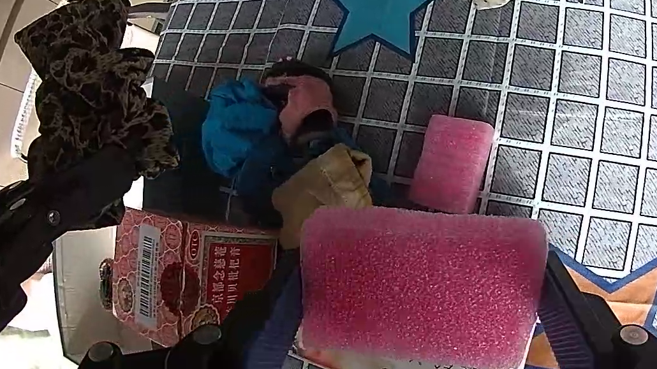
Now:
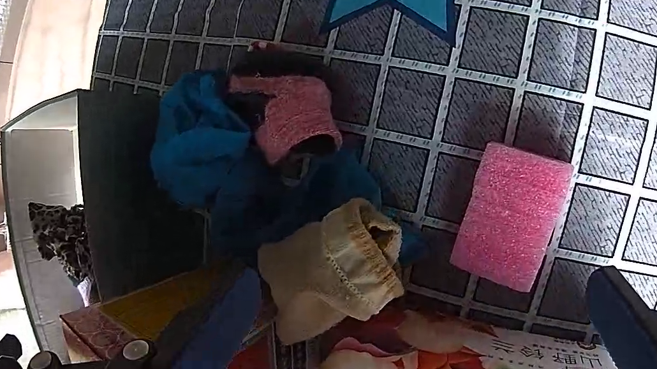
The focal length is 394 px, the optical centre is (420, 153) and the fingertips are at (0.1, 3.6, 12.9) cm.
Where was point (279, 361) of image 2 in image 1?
[278, 260]
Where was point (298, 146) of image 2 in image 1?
[307, 120]
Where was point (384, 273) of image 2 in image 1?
[357, 183]
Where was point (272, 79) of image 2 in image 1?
[293, 77]
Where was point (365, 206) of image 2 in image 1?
[348, 149]
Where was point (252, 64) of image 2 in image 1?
[281, 70]
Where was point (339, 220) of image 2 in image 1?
[329, 153]
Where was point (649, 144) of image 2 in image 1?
[551, 114]
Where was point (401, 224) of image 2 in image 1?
[376, 176]
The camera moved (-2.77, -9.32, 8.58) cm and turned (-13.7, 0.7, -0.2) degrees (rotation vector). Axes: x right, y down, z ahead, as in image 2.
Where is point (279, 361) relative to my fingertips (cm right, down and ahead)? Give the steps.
Same point in image 1: (278, 260)
Lens distortion: too large to triangulate
Estimated depth: about 18.2 cm
Right of the camera: about -7.7 cm
Down from the camera: about 11.3 cm
From the fingertips = (right, down, depth) - fingertips = (-7.7, 11.3, 18.2) - (0.1, 3.6, 12.9) = (-7.8, 7.7, 5.3) cm
Between the fingers? no
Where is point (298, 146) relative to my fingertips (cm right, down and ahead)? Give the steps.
Same point in image 1: (307, 120)
Lens distortion: small
Corrected for the turn = (307, 120) rotated by (13.7, -0.7, 0.2) degrees = (296, 21)
Disparity in y = 21 - 146 = -125 px
Pixels from centre = 21 - 153 = -132 px
Depth = (focal length * move down - pixels from centre * move ahead) / disparity = (394 * (-9.32) - (-132) * 8.58) / (-125) = (-3672.08 - (-1132.56)) / (-125) = -2539.52 / (-125) = 20.3 cm
Right of the camera: about -6.5 cm
Down from the camera: about -0.4 cm
From the fingertips = (right, down, depth) - fingertips = (-6.5, -0.4, 20.3) - (0.1, 3.6, 12.9) = (-6.6, -4.0, 7.4) cm
Between the fingers? no
